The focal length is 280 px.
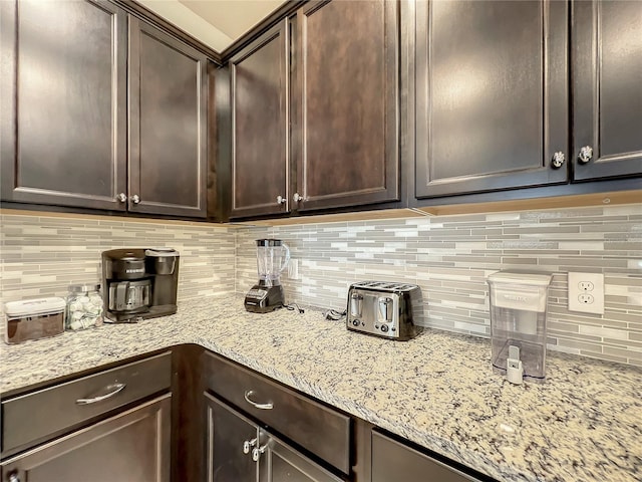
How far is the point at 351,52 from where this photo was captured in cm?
103

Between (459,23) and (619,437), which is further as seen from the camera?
(459,23)

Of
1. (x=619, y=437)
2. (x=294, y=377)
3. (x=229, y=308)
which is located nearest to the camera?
(x=619, y=437)

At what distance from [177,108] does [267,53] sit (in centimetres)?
51

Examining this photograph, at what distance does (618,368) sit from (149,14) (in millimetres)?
2162

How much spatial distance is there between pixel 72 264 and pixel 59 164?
0.49 m

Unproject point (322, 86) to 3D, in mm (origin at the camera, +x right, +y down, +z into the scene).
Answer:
(6, -613, 1108)

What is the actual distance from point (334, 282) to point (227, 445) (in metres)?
0.79

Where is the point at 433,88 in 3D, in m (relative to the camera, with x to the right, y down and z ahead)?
(0.35, -0.46, 0.85)

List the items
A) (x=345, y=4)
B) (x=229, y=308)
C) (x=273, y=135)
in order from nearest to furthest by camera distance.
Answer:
(x=345, y=4), (x=273, y=135), (x=229, y=308)

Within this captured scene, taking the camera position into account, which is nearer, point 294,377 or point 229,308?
point 294,377

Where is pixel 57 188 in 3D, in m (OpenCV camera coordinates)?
(-0.97, -0.19, 1.02)

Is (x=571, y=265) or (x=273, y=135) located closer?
(x=571, y=265)

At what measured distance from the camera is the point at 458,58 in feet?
2.65

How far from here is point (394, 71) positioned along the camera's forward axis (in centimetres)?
92

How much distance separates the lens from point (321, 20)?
1.12 meters

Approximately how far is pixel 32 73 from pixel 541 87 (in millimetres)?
1596

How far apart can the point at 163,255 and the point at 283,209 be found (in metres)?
0.63

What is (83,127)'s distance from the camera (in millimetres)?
1080

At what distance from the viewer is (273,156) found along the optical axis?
1288 millimetres

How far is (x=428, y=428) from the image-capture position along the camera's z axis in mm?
542

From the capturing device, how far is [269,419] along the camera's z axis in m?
0.84

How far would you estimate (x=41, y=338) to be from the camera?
1.03 metres
